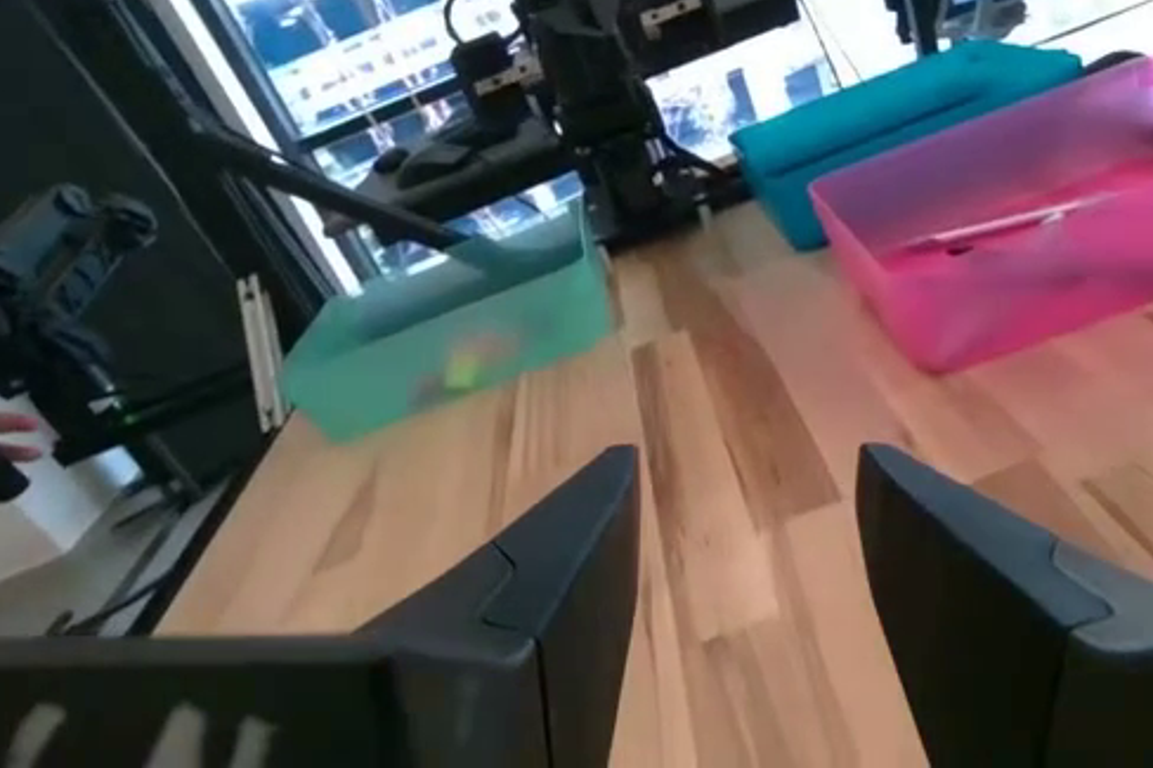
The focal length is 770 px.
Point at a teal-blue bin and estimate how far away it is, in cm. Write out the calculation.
Location: (412, 343)
Edges: (282, 389), (601, 269)
Size in pixels = sqrt((601 - 282)^2 + (389 - 269)^2) = 341 px
Physical size: about 25.0 cm
Distance from the camera = focal length * physical size / size in pixels = 770 * 25.0 / 341 = 56.5 cm
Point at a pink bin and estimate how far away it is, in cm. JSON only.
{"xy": [984, 270], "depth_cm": 37.0}
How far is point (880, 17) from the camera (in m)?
3.463
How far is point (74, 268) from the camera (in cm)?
74.3
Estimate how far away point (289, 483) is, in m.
0.558
